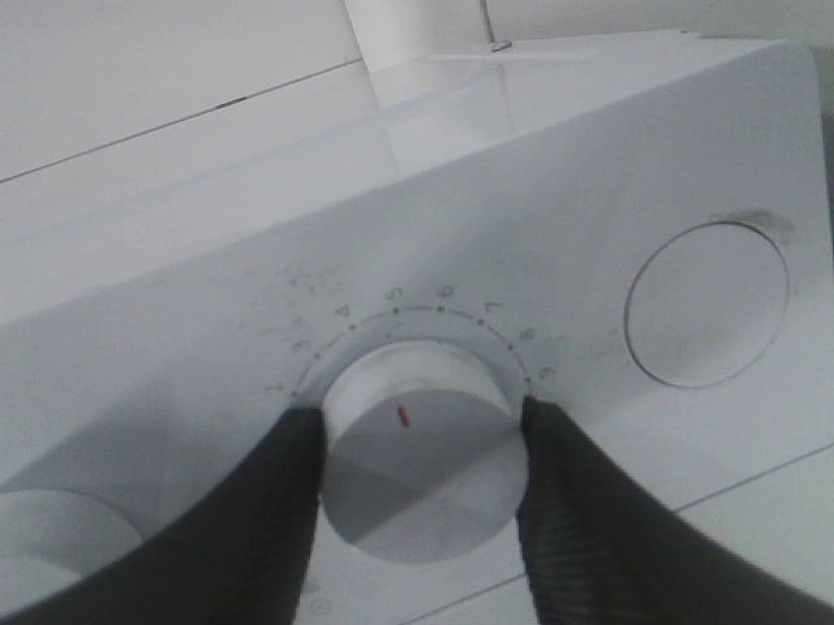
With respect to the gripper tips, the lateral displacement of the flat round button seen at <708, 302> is 6 centimetres to the right.
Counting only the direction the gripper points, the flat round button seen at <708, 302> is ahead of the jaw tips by 2 centimetres.
